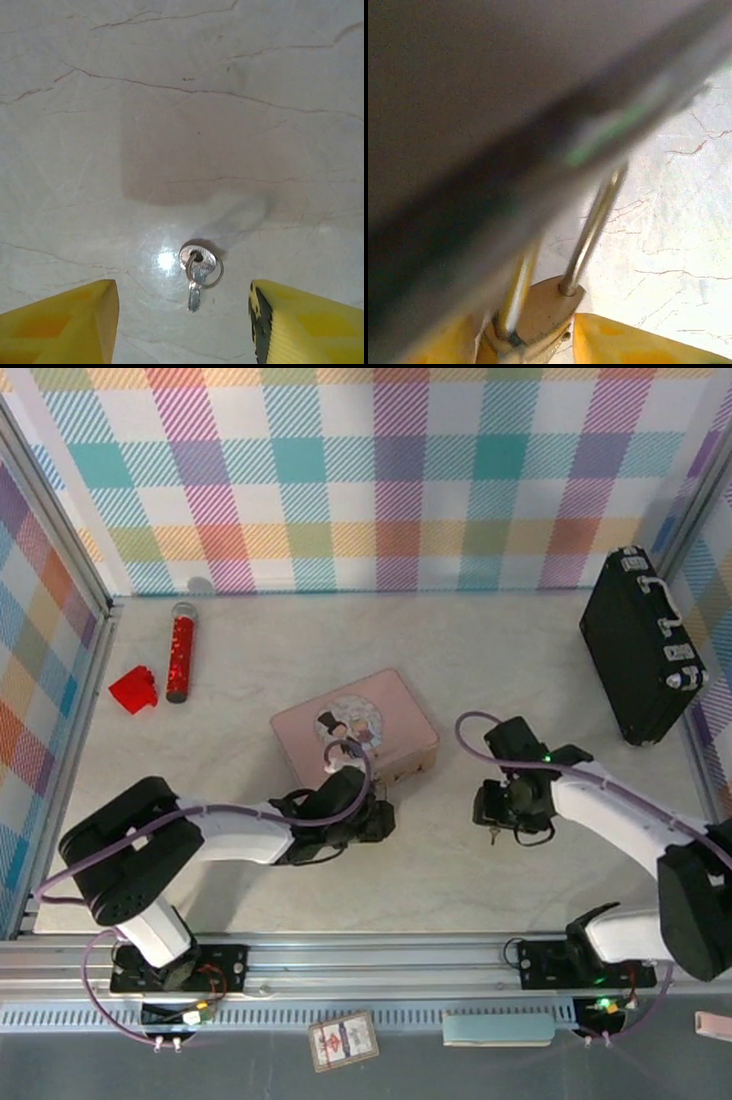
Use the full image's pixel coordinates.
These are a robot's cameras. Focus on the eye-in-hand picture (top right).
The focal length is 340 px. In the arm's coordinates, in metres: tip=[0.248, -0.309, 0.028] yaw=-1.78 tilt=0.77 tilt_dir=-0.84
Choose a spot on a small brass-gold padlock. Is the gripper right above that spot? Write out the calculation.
Small brass-gold padlock: at (528, 328)
Going straight down, the gripper lands at: (521, 332)
Gap right in the picture ≈ -0.007 m (measured in the arm's xy plane; from this camera angle, the point appears right of the landing spot)
Gap up in the picture ≈ 0.005 m
Picture right, in the arm's axes = (cos(yaw), sin(yaw)) = (cos(-1.78), sin(-1.78)) = (-0.208, -0.978)
Picture up, in the arm's axes = (-sin(yaw), cos(yaw)) = (0.978, -0.208)
Move = gap right · picture right + gap up · picture up = -0.007 · (-0.208, -0.978) + 0.005 · (0.978, -0.208) = (0.006, 0.006) m
New position = tip + move = (0.248, -0.309) + (0.006, 0.006) = (0.254, -0.303) m
Distance to move = √(0.006² + 0.006²) = 0.008 m
Lined up (within 0.02 m)? 0.008 < 0.02, so yes
